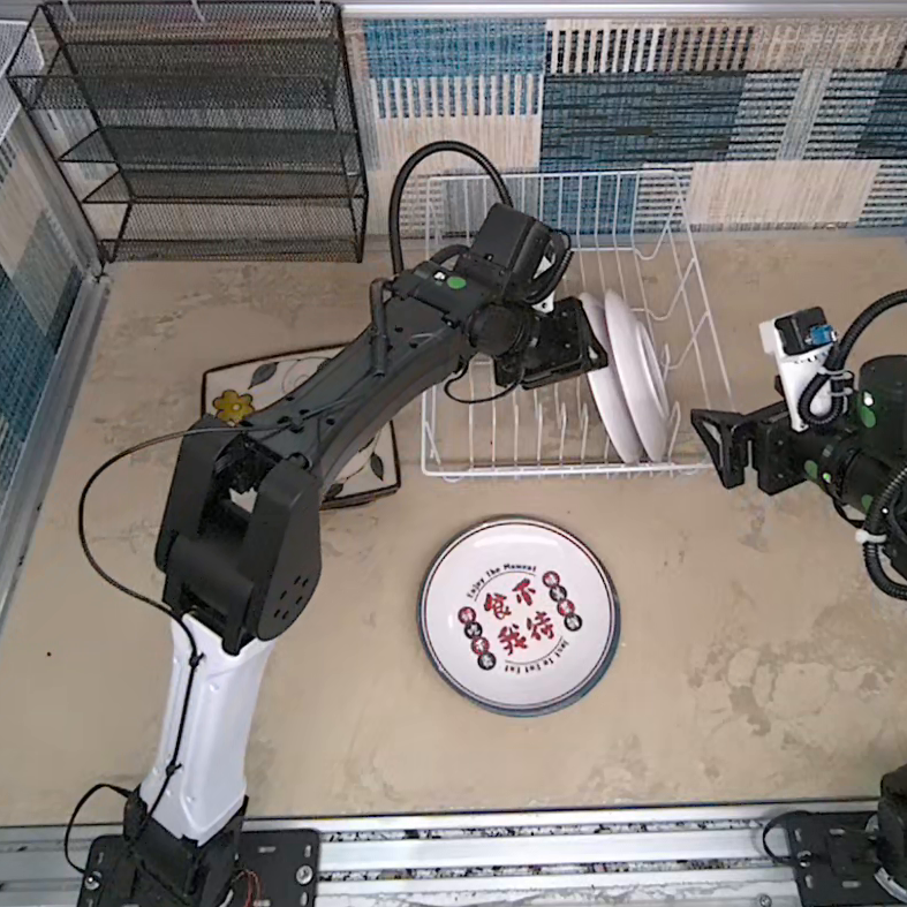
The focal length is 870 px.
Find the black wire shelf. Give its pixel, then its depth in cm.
(183, 129), 111.2 cm
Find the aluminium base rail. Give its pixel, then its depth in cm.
(660, 904), 74.1 cm
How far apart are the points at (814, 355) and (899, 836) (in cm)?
37.2
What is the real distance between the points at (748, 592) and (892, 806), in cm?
26.0
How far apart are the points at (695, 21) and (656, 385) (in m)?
0.44
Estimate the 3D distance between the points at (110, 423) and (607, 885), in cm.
72.7
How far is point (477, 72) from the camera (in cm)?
106.8
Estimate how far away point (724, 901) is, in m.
0.74
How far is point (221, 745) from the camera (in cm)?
61.7
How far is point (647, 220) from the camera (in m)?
1.26
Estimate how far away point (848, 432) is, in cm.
67.4
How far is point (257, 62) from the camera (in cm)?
103.9
